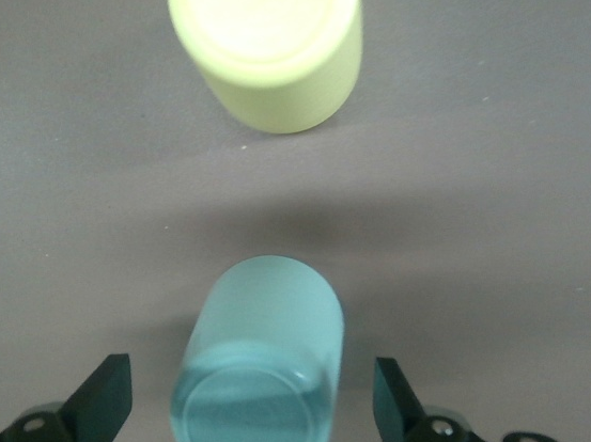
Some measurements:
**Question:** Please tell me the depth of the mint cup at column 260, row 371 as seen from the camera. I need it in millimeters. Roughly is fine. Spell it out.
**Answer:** One hundred thirty-one millimetres

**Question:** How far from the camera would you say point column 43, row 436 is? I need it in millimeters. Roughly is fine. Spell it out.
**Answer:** One hundred one millimetres

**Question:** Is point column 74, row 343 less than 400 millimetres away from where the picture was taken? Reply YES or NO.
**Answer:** YES

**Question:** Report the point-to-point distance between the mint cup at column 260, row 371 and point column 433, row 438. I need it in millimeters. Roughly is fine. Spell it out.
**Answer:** Fifty-four millimetres

